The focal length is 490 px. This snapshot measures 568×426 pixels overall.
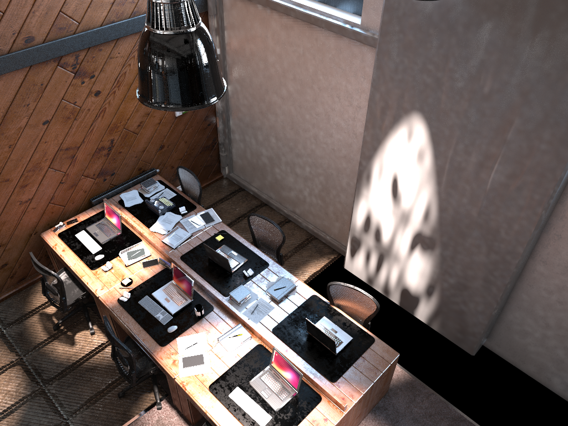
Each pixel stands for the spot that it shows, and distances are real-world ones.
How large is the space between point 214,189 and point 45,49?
134 inches

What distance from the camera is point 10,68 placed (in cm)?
493

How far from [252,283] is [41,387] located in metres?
2.54

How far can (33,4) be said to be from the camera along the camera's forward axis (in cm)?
485

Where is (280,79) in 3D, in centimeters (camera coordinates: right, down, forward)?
(-4, -168, 616)

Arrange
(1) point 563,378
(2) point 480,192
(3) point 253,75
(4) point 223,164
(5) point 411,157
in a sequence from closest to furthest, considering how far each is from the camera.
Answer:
(2) point 480,192, (5) point 411,157, (1) point 563,378, (3) point 253,75, (4) point 223,164

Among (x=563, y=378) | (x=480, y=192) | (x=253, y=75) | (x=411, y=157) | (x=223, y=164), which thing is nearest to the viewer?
(x=480, y=192)

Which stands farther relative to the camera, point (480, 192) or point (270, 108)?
point (270, 108)

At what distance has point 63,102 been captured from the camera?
219 inches

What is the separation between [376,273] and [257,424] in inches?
99.1

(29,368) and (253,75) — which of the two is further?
(253,75)

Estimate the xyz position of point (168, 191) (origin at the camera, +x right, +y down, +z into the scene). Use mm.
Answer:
(-1564, -290, 6684)

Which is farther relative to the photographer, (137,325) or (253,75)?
(253,75)

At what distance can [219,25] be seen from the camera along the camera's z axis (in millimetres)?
6426

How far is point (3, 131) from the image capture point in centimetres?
523

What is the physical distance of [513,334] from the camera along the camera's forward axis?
17.9 feet

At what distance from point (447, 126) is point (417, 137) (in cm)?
35

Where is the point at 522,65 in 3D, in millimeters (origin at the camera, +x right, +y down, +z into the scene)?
(1794, -1106, 3695)

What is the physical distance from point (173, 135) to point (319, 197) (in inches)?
88.7

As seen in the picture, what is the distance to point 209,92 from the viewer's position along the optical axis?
2.33m

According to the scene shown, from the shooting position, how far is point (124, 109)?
619 centimetres

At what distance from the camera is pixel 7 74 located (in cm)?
499

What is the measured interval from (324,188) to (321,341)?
2.34m
